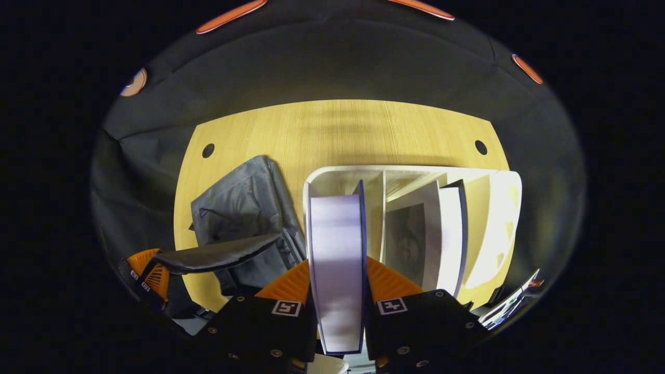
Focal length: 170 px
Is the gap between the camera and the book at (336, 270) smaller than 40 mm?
no
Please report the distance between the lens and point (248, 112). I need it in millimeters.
about 442 mm
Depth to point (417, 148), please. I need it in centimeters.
about 36.4 cm
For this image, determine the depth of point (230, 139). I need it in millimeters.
about 431 mm
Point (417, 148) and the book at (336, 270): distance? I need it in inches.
about 14.9 in
